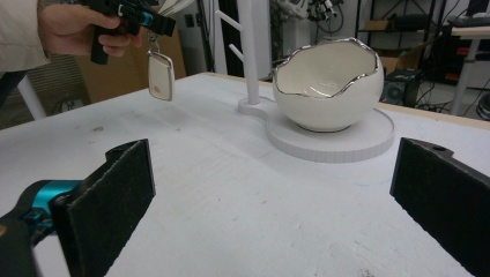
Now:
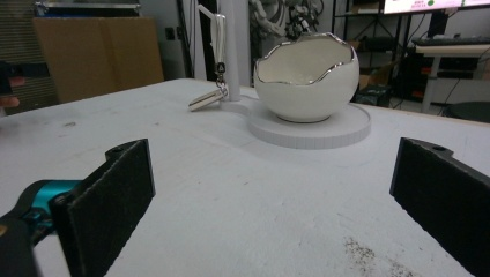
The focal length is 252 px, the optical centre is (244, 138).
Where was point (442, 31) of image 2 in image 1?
[483, 9]
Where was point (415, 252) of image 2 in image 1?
out of view
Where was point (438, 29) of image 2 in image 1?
[479, 6]
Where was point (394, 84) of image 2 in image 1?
[425, 67]
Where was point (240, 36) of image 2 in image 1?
[261, 20]
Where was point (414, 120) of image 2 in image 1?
[443, 127]
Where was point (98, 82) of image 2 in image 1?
[122, 73]
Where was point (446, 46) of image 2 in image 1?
[487, 27]
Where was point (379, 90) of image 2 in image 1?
[408, 75]
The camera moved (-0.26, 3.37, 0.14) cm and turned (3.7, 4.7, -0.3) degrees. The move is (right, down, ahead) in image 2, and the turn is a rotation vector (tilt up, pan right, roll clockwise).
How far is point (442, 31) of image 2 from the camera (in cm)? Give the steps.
Same point in image 1: (483, 9)
Lens distortion: small
Without the rotation = (483, 9) rotated by (-3.7, -4.7, 0.3) degrees = (441, 38)
Shift in y = 38 - 31 = 7 px, too small to triangulate
Depth ≈ 141.8 cm
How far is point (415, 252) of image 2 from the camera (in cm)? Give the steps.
Same point in image 1: out of view, so can't triangulate
Depth ≈ 15.2 cm
